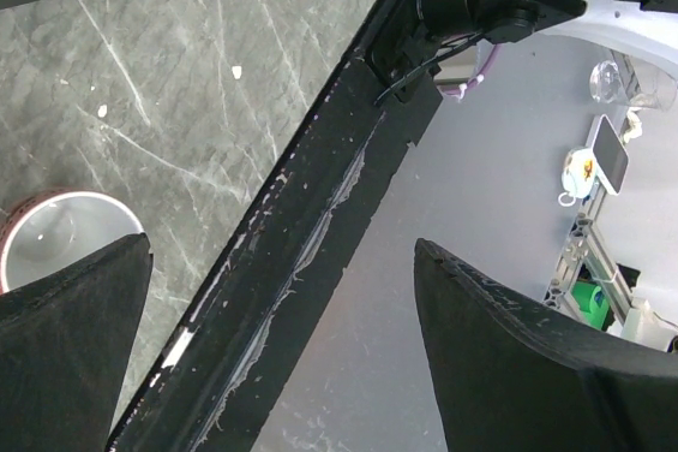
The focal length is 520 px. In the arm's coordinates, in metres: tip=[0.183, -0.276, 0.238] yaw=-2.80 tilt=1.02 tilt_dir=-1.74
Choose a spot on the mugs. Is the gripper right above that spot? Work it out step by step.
Mugs: pixel (64, 239)
Going straight down, the gripper lands at: (113, 210)
Gap right in the picture ≈ -0.003 m
Gap up in the picture ≈ -0.026 m
Picture right, in the arm's axes = (cos(yaw), sin(yaw)) = (cos(-2.80), sin(-2.80)) = (-0.942, -0.335)
Picture up, in the arm's axes = (-sin(yaw), cos(yaw)) = (0.335, -0.942)
Move = gap right · picture right + gap up · picture up = -0.003 · (-0.942, -0.335) + (-0.026) · (0.335, -0.942) = (-0.006, 0.025) m
Goal = tip + move = (0.183, -0.276) + (-0.006, 0.025) = (0.177, -0.251) m
Distance to move = √((-0.006)² + 0.025²) = 0.026 m
Lined up (within 0.02 m)? 0.026 ≥ 0.02, so no
